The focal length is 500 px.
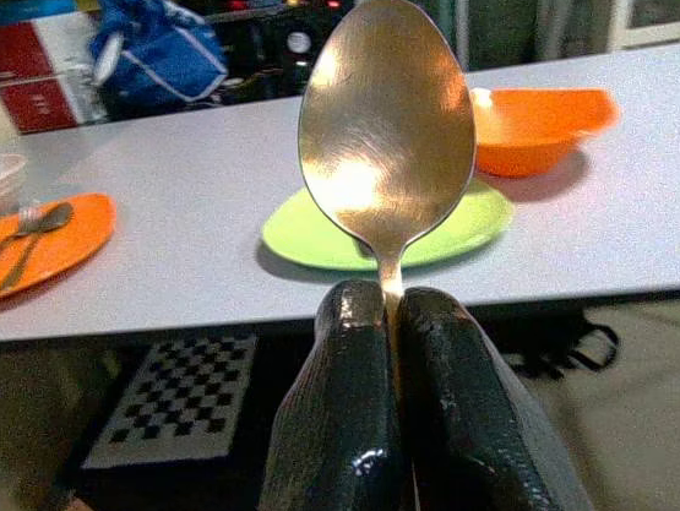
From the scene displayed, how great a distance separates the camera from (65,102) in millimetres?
1049

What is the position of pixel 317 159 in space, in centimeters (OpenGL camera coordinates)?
(-0.5, 2.3, -11.9)

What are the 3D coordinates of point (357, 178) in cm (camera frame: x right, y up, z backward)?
(0.4, 1.8, -11.9)

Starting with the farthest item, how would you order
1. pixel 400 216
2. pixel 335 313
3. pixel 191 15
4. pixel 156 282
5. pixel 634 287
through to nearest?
pixel 191 15
pixel 156 282
pixel 634 287
pixel 400 216
pixel 335 313

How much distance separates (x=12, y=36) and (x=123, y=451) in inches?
32.39

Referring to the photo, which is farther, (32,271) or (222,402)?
(222,402)

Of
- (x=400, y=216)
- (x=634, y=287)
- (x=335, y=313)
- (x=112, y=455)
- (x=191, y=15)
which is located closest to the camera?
(x=335, y=313)

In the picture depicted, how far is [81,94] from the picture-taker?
105.7 centimetres

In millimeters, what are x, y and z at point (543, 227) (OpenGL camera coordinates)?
(168, 23, -406)

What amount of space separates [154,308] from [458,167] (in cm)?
33.4

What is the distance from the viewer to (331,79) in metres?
0.12

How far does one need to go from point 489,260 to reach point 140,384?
2.801 ft

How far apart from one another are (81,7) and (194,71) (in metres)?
0.29

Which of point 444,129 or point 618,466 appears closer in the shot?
point 444,129

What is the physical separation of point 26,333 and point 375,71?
391mm

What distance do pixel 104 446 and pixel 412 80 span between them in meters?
0.96

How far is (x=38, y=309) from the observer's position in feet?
1.39

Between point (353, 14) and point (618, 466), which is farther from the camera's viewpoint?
point (618, 466)

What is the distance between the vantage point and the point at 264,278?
404 mm

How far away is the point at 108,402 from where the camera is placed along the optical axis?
0.98 m

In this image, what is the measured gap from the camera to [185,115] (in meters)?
0.94

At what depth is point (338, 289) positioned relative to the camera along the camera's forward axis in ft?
0.31

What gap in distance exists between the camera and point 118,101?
3.577 ft
